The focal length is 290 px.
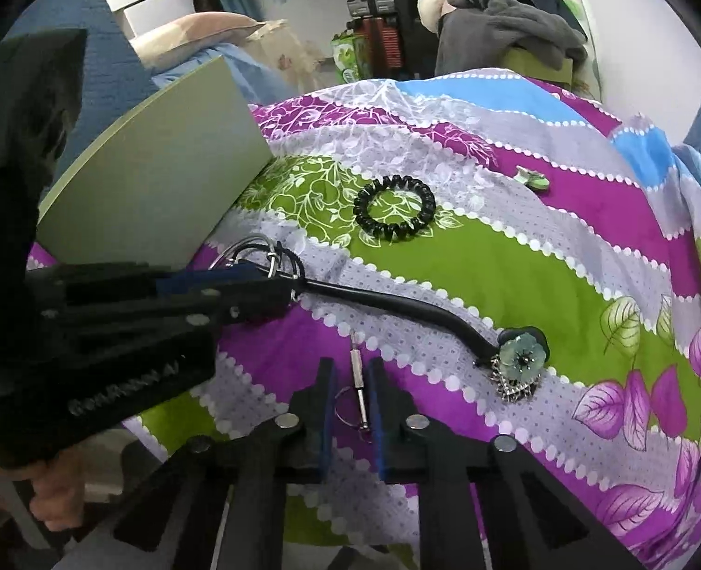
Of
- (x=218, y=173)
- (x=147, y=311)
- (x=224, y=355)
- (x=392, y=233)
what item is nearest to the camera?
(x=147, y=311)

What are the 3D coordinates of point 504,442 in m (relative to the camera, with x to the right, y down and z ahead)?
(0.041, 0.041, 0.060)

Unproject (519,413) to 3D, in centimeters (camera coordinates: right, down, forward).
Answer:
(7.3, 5.5, 9.9)

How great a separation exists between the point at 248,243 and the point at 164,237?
5.9 centimetres

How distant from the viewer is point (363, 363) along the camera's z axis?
12.1 centimetres

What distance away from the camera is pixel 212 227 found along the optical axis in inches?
7.62

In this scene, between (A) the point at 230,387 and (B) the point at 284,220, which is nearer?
(A) the point at 230,387

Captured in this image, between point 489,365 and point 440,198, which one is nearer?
point 489,365

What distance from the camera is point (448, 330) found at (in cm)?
12.3

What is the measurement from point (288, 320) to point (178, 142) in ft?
0.44

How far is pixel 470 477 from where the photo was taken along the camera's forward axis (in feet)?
0.19

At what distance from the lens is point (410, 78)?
1243 mm

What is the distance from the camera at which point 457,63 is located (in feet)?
1.55

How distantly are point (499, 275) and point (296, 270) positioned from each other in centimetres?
10.7

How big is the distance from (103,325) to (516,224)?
0.651ft

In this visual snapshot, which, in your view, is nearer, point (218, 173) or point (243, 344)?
point (243, 344)

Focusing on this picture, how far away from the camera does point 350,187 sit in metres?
0.19

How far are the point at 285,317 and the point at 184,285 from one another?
0.05m

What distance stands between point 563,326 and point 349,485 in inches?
4.90

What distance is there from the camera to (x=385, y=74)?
4.285 feet

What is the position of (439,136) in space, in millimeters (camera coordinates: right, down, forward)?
(69, -115, 193)

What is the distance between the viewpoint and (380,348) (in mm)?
124

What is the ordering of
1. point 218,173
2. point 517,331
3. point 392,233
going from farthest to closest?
point 218,173 > point 392,233 > point 517,331
